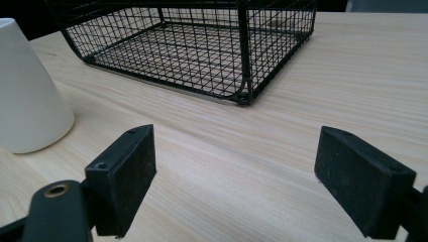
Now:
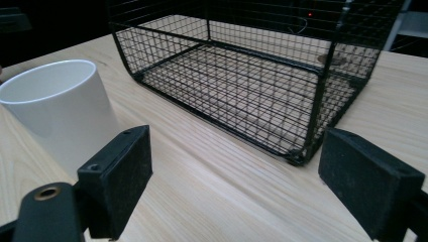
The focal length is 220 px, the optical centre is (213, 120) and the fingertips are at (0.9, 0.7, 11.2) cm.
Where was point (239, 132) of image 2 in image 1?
[187, 86]
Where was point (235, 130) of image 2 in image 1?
[184, 85]
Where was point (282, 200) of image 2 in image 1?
[230, 135]
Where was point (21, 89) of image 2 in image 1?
out of view
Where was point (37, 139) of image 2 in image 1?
out of view
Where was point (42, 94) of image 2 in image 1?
out of view
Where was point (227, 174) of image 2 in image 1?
[176, 124]
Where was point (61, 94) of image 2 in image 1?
out of view
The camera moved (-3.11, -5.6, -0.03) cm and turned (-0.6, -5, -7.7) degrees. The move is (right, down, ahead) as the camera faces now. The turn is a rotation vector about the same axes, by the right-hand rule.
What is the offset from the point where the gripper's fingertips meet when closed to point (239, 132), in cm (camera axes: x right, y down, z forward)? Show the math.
In image 1: (187, 86)
Lens distortion: small
With the camera's turn undone = (187, 86) rotated by (0.6, 5, 7.7) degrees = (211, 82)
Parallax in y = 82 - 132 = -50 px
Pixels from centre = 82 - 120 = -38 px
Depth = (focal length · move down - pixels from centre · move ahead) / parallax = (220 · (-5.6) - (-38) · (-0.03)) / (-50) = (-1232 - 1.14) / (-50) = -1233.14 / (-50) = 24.7 cm
Right of the camera = (x - centre x) · depth / focal length = (239 - 213) · 24.7 / 220 = 2.9 cm
Down from the camera = (y - centre y) · depth / focal length = (132 - 120) · 24.7 / 220 = 1.3 cm
From the fingertips = (right, down, depth) - fingertips = (2.9, 1.3, 24.7) - (0.9, 0.7, 11.2) = (2.0, 0.6, 13.5) cm
If I closed now, would that point be between the fingertips? no
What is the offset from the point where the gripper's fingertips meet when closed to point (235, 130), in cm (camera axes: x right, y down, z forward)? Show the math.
In image 1: (184, 85)
Lens distortion: small
With the camera's turn undone = (184, 85) rotated by (0.6, 5, 7.7) degrees = (208, 81)
Parallax in y = 81 - 130 = -49 px
Pixels from centre = 81 - 120 = -39 px
Depth = (focal length · move down - pixels from centre · move ahead) / parallax = (220 · (-5.6) - (-39) · (-0.03)) / (-49) = (-1232 - 1.17) / (-49) = -1233.17 / (-49) = 25.2 cm
Right of the camera = (x - centre x) · depth / focal length = (235 - 213) · 25.2 / 220 = 2.5 cm
Down from the camera = (y - centre y) · depth / focal length = (130 - 120) · 25.2 / 220 = 1.1 cm
From the fingertips = (right, down, depth) - fingertips = (2.5, 1.1, 25.2) - (0.9, 0.7, 11.2) = (1.6, 0.4, 14.0) cm
If I closed now, would that point be between the fingertips? no
